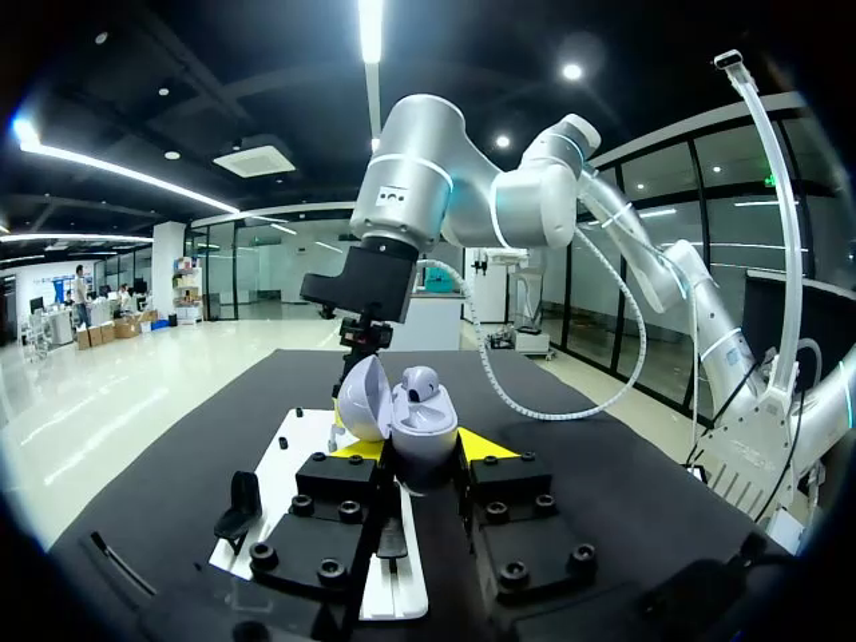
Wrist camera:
Guess how far the earbud is from the lens. (Unit: centimetres) No need to be exact. Leave out the unit. -> 12
